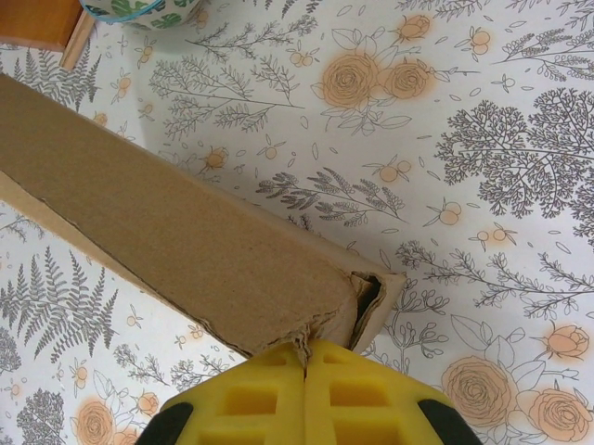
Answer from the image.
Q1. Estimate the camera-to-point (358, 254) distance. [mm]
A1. 243 mm

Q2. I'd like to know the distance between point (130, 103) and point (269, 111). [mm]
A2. 143 mm

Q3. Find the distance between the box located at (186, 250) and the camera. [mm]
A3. 101 mm

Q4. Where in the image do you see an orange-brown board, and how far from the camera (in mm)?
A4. (33, 18), 368 mm

